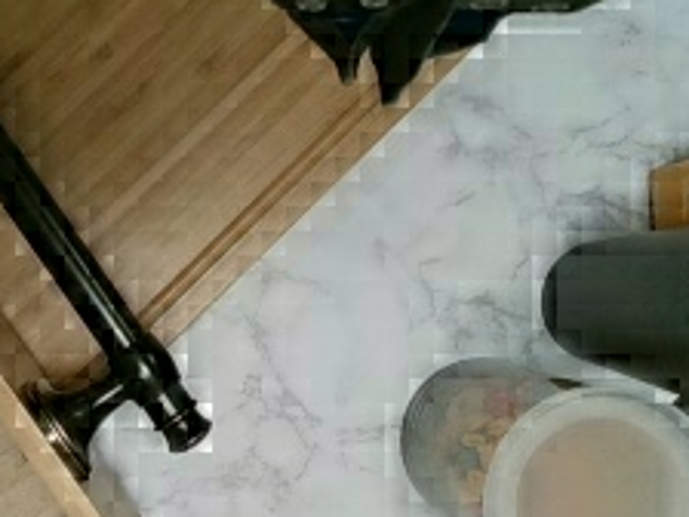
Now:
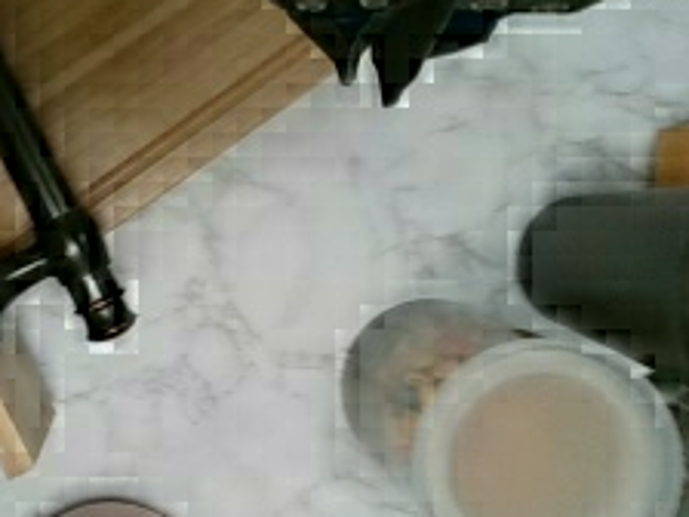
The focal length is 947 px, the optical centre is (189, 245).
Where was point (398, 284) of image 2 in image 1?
[438, 349]
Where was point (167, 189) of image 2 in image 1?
[215, 298]
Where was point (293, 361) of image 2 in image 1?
[353, 437]
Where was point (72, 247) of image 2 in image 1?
[144, 370]
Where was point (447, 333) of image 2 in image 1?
[492, 392]
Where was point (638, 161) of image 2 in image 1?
[636, 205]
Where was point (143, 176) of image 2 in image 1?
[191, 291]
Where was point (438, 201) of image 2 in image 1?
[460, 269]
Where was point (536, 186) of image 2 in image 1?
[550, 236]
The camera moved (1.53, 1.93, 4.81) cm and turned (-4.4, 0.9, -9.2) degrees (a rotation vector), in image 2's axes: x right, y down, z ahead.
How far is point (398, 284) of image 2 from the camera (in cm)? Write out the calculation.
Match in image 1: (438, 349)
Lens distortion: small
Corrected for the turn = (438, 349) rotated by (4.4, -0.9, 9.2) degrees = (407, 313)
Disparity in y = 313 − 284 = 29 px
Pixels from centre = 313 − 245 = 68 px
Depth = (focal length × move down − pixels from centre × move ahead) / disparity = (947 × 1.93 − 68 × 4.81) / 29 = (1827.71 − 327.08) / 29 = 1500.63 / 29 = 51.7 cm
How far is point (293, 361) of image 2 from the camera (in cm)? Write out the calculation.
Match in image 1: (353, 437)
Lens distortion: small
Corrected for the turn = (353, 437) rotated by (4.4, -0.9, 9.2) degrees = (309, 384)
Disparity in y = 384 − 361 = 23 px
Pixels from centre = 384 − 245 = 139 px
Depth = (focal length × move down − pixels from centre × move ahead) / disparity = (947 × 1.93 − 139 × 4.81) / 23 = (1827.71 − 668.59) / 23 = 1159.12 / 23 = 50.4 cm
